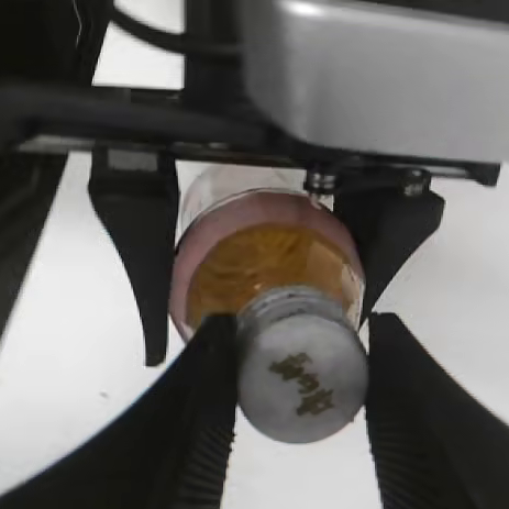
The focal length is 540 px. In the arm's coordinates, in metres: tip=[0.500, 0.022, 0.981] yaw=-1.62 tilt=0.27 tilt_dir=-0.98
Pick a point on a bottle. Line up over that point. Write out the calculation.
Bottle: at (253, 269)
Going straight down, the gripper lands at: (304, 356)
Gap right in the picture ≈ -0.007 m
Gap up in the picture ≈ 0.012 m
Picture right, in the arm's axes = (cos(yaw), sin(yaw)) = (cos(-1.62), sin(-1.62)) = (-0.049, -0.999)
Picture up, in the arm's axes = (-sin(yaw), cos(yaw)) = (0.999, -0.049)
Move = gap right * picture right + gap up * picture up = -0.007 * (-0.049, -0.999) + 0.012 * (0.999, -0.049) = (0.012, 0.006) m
Target = tip + move = (0.500, 0.022) + (0.012, 0.006) = (0.512, 0.028) m
Length of the move = sqrt(0.012^2 + 0.006^2) = 0.013 m
Already lined up (within 0.02 m)? 0.013 < 0.02, so yes
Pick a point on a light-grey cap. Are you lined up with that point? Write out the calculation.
Light-grey cap: at (301, 377)
Going straight down, the gripper lands at: (304, 356)
Gap right in the picture ≈ -0.004 m
Gap up in the picture ≈ 0.003 m
Picture right, in the arm's axes = (cos(yaw), sin(yaw)) = (cos(-1.62), sin(-1.62)) = (-0.049, -0.999)
Picture up, in the arm's axes = (-sin(yaw), cos(yaw)) = (0.999, -0.049)
Move = gap right * picture right + gap up * picture up = -0.004 * (-0.049, -0.999) + 0.003 * (0.999, -0.049) = (0.003, 0.004) m
Target = tip + move = (0.500, 0.022) + (0.003, 0.004) = (0.503, 0.026) m
Length of the move = sqrt(0.003^2 + 0.004^2) = 0.005 m
Lined up (within 0.02 m)? 0.005 < 0.02, so yes
